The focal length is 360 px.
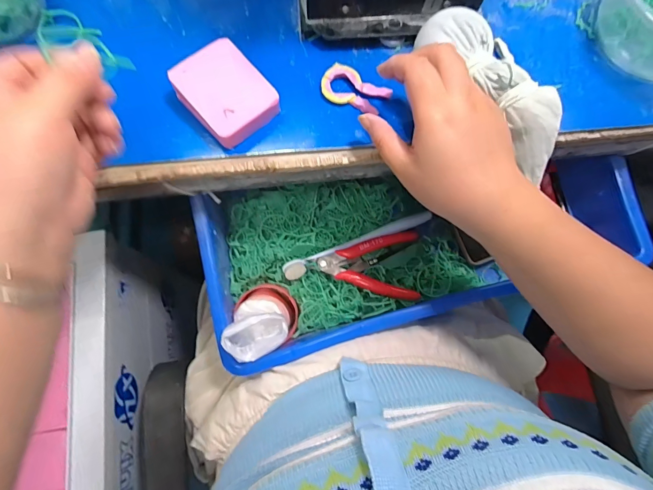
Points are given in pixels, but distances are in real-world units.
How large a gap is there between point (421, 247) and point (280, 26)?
272mm

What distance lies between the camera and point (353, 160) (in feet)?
0.975

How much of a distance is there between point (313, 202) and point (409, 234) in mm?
116

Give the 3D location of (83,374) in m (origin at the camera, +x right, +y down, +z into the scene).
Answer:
(-0.264, 0.141, 0.389)

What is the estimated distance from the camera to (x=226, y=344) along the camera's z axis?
33.7cm

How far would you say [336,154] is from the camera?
0.970 ft

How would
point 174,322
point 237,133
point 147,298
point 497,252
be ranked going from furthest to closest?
point 174,322 → point 147,298 → point 237,133 → point 497,252

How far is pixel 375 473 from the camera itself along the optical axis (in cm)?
18.1

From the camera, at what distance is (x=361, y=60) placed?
1.033 ft

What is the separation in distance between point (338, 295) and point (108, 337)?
0.878ft

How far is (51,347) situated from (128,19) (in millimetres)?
286

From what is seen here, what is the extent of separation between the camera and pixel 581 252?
0.791 feet

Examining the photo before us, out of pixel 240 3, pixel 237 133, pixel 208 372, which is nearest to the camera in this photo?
pixel 237 133

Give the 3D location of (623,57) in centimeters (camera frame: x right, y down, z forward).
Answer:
(25.7, -16.3, 31.1)

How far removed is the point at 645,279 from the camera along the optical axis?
0.809 feet

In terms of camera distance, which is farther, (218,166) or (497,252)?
(218,166)

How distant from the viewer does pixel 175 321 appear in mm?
607

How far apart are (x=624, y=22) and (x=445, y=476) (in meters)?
0.382

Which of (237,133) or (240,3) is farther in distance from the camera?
(240,3)

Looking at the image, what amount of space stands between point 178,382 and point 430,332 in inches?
11.30

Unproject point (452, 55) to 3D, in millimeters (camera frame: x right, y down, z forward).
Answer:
(83, -124, 235)

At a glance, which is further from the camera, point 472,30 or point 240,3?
point 240,3

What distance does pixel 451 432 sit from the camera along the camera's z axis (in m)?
0.202
